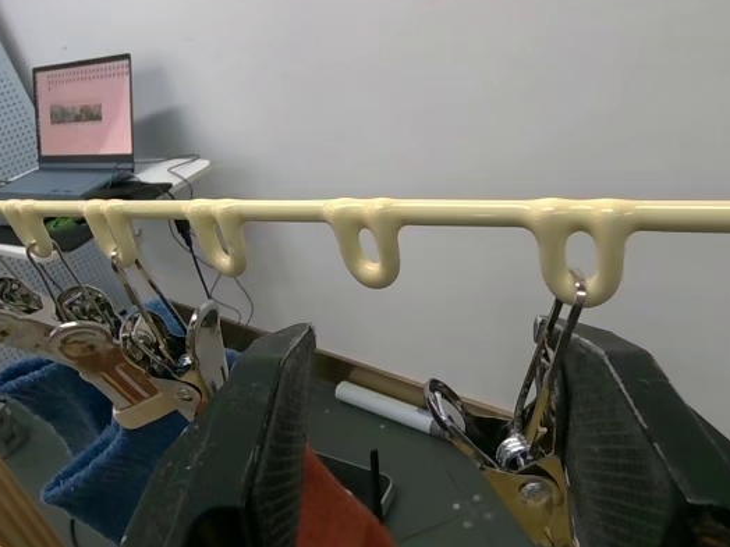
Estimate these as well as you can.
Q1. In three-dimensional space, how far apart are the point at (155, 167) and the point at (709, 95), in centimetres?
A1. Looks like 98.8 centimetres.

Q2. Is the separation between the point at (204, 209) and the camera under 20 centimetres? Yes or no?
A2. Yes.

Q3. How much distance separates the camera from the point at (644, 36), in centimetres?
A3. The point at (644, 36) sits about 69.4 centimetres away.

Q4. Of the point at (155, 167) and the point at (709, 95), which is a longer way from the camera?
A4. My answer is the point at (155, 167).

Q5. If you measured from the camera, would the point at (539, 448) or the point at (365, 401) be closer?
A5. Pretty sure it's the point at (539, 448).

